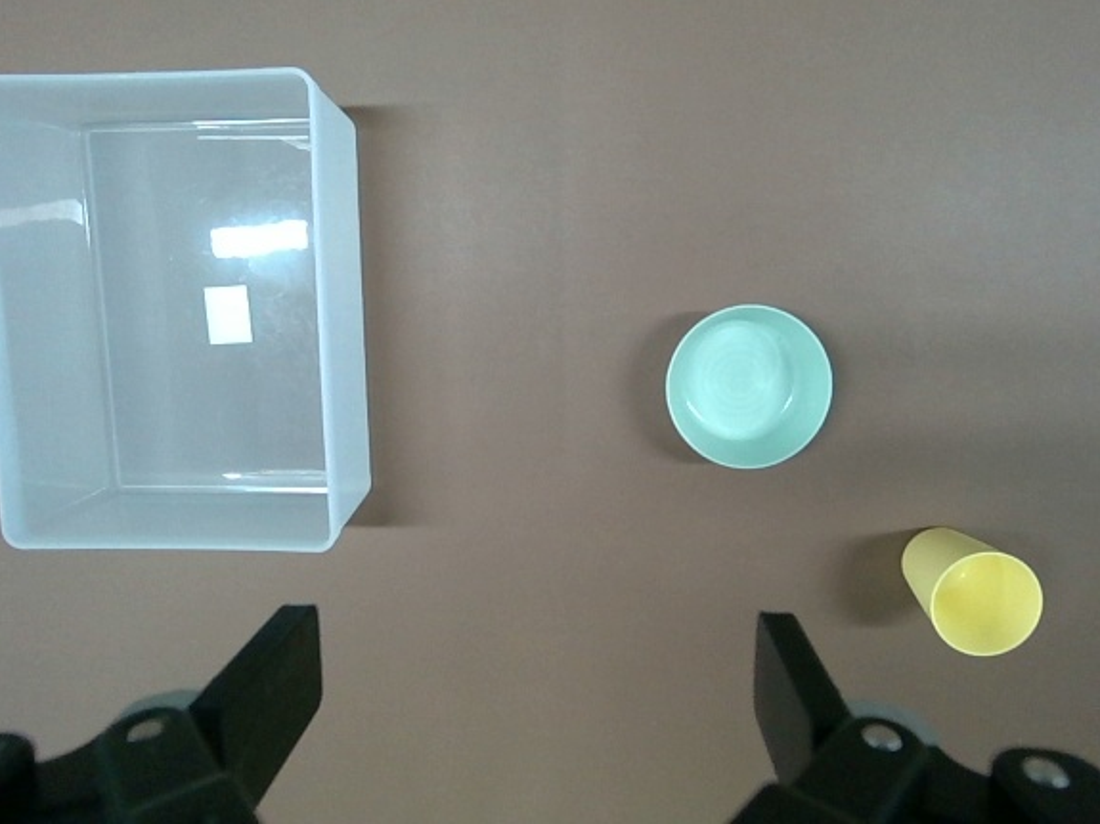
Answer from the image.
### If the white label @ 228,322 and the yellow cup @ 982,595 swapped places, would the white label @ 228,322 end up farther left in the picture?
no

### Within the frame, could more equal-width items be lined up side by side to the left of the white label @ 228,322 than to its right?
no

